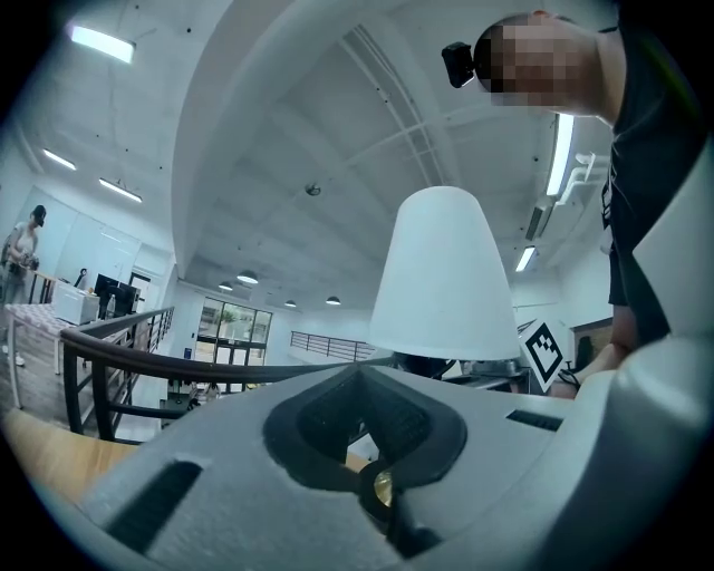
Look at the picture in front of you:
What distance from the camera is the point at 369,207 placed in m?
3.006

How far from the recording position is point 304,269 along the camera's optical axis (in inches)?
227.07

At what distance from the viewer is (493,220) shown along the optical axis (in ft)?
8.694

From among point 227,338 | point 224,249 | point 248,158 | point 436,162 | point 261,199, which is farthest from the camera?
point 227,338

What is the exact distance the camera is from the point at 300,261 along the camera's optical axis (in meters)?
5.246

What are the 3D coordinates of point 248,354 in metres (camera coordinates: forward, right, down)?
(6.612, -4.984, 3.248)

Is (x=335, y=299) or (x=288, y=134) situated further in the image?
(x=335, y=299)

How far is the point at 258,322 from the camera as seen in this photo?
705.9cm

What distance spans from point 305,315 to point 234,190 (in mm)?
5780

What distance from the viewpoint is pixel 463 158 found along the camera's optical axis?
169.1cm

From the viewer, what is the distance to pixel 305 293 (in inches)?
281.40

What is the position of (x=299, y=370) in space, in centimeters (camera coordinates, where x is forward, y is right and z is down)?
(86.7, -32.6, 49.8)

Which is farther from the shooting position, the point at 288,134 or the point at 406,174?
the point at 406,174

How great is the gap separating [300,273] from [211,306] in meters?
4.198

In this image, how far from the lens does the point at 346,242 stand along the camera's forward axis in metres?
4.213

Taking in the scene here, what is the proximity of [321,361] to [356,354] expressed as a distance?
1.621 m

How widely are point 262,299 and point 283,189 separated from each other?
16.431ft

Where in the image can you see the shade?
[442,279]
